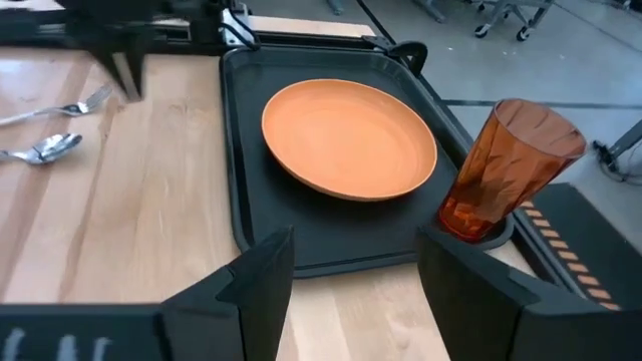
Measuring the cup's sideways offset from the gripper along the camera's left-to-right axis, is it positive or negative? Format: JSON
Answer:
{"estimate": "positive"}
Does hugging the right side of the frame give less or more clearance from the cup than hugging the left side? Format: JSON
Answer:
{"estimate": "less"}
